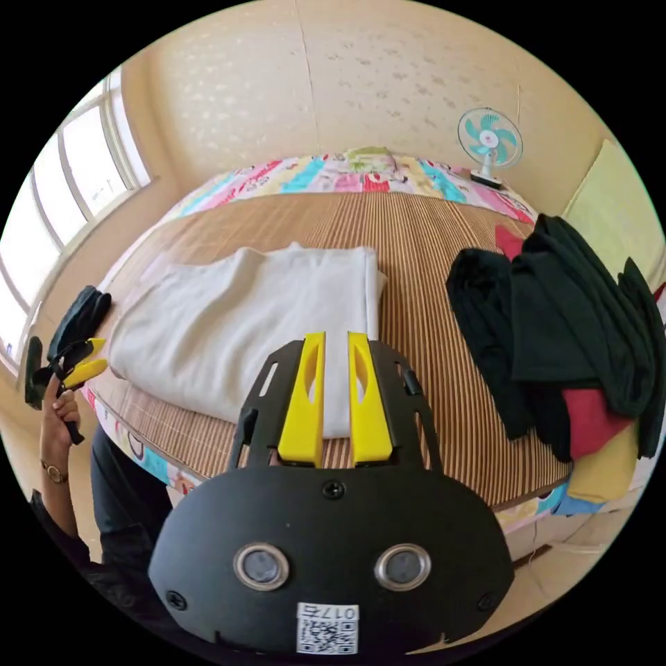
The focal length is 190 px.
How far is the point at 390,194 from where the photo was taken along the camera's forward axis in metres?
0.533

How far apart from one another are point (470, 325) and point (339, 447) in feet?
0.827

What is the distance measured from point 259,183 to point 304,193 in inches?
15.08

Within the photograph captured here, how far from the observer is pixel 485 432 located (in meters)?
0.190

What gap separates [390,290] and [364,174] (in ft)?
2.472

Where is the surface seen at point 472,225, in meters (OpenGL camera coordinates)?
(0.412, 0.332, -0.422)

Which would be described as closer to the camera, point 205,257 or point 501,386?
point 501,386

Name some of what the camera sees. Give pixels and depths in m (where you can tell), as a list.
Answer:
- small fan (489, 139)
- striped bamboo mat (416, 236): 0.394 m
- white long sleeve (249, 326)

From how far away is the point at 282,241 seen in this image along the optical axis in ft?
1.372

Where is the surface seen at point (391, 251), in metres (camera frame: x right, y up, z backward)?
(0.124, 0.182, -0.368)

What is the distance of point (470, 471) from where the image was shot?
16.9 cm

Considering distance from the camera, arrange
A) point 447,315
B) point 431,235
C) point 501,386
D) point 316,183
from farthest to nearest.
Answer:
1. point 316,183
2. point 431,235
3. point 447,315
4. point 501,386

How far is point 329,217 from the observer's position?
0.463m

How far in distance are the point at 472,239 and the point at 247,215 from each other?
0.679 meters

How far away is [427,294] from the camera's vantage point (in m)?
0.304

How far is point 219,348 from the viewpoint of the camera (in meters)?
0.250

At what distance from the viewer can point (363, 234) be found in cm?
40.8

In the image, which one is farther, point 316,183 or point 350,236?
point 316,183
